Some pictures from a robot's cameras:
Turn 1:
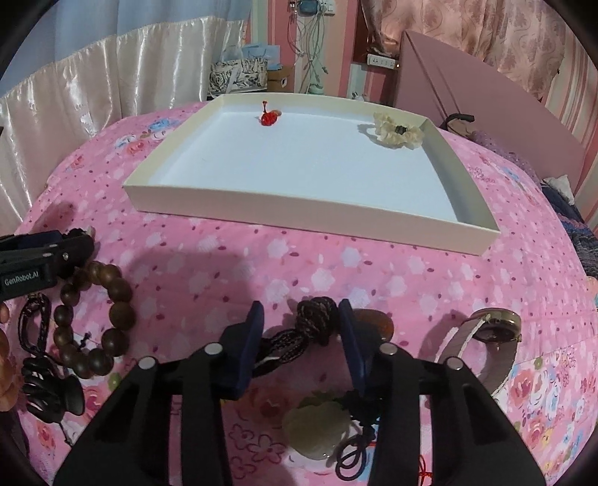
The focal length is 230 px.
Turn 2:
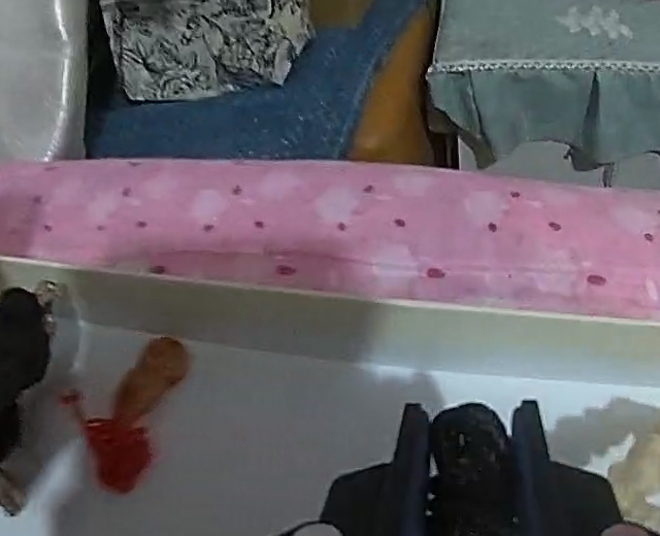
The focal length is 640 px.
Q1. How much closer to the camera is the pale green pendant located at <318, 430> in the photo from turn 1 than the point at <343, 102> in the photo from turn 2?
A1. 66.9 cm

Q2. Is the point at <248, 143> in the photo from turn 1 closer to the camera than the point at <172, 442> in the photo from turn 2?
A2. no

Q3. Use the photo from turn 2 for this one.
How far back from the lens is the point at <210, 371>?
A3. approximately 20.5 cm

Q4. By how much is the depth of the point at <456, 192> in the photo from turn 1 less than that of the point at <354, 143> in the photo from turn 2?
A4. 54.9 cm

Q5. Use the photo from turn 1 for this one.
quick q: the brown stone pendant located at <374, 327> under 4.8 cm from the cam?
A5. no

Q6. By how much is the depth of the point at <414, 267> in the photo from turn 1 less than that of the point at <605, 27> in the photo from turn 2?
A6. 63.1 cm

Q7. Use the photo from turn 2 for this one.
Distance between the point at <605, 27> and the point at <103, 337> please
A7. approximately 81.8 cm

